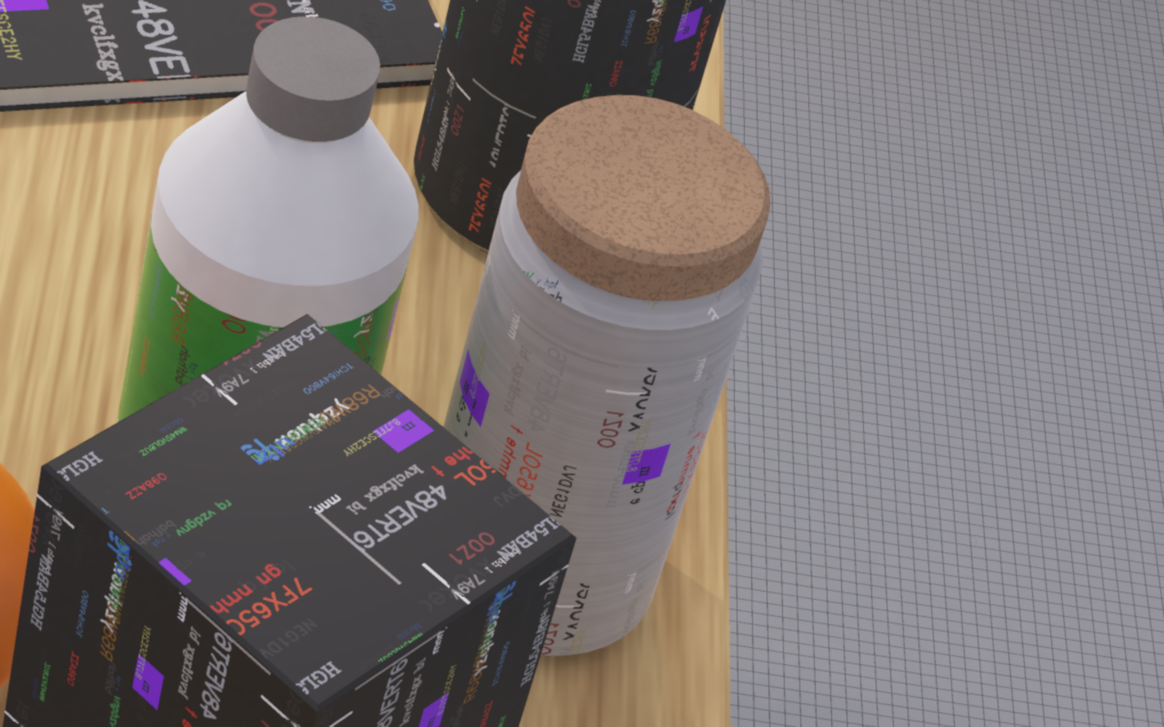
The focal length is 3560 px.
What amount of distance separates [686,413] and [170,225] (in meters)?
0.131

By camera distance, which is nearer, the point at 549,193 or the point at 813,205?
the point at 549,193

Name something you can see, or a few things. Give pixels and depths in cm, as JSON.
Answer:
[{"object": "jar", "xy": [611, 337], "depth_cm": 82.4}]

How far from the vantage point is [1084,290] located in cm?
250.7

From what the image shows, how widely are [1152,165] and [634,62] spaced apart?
67.57 inches

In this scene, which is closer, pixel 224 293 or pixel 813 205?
pixel 224 293

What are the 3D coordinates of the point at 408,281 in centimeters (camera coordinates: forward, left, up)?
(99.9, 4.9, 2.3)

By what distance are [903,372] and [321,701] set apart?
5.897 feet

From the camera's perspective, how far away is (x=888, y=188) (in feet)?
8.340

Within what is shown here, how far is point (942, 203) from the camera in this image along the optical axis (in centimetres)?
254.3

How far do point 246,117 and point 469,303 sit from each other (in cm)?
16.8

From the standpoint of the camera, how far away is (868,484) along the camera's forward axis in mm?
2323

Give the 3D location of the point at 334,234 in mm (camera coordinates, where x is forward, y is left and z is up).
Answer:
(843, 59, 31)

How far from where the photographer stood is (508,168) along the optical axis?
986mm

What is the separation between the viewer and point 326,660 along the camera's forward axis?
63.7 cm

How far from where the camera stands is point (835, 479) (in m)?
2.320

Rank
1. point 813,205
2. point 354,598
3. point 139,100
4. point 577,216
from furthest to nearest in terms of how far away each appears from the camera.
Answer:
point 813,205, point 139,100, point 577,216, point 354,598

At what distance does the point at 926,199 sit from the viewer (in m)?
2.542
